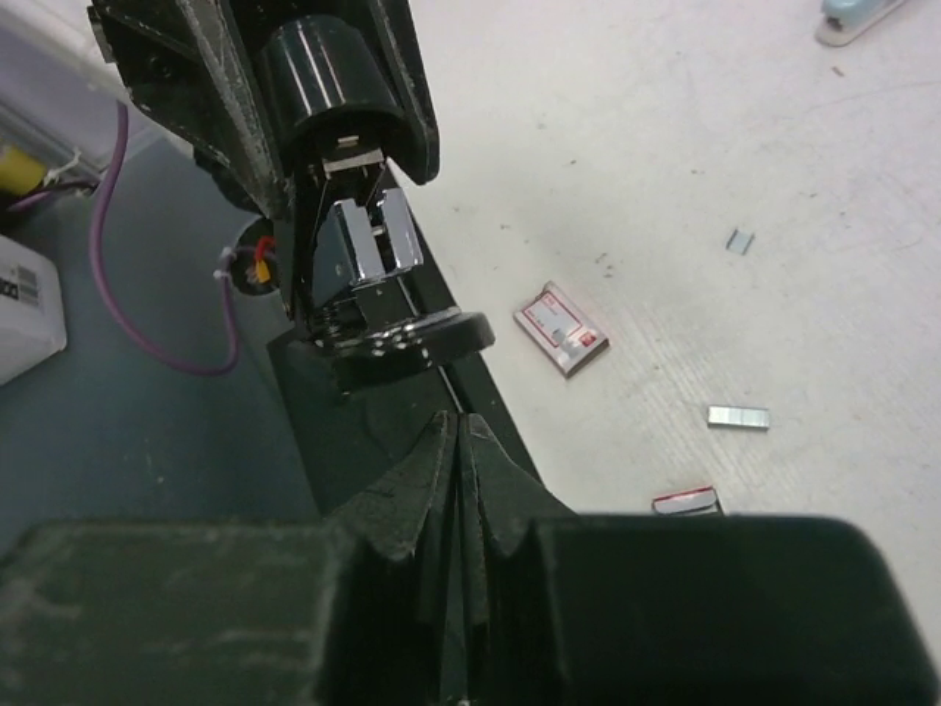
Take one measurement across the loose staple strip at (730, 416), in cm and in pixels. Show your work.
Physical span ≈ 3.7 cm
Edges: (708, 415), (769, 420)
Span in pixels = sqrt((769 - 708)^2 + (420 - 415)^2) = 61 px
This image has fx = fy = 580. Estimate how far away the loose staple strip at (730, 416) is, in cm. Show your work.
Distance = focal length * physical span / span in pixels = 580 * 3.7 / 61 = 35.2 cm
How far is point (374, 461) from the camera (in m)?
0.448
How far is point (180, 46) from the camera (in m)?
0.152
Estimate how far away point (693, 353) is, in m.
0.398
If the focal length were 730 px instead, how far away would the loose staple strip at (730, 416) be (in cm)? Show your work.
Distance = focal length * physical span / span in pixels = 730 * 3.7 / 61 = 44.3 cm
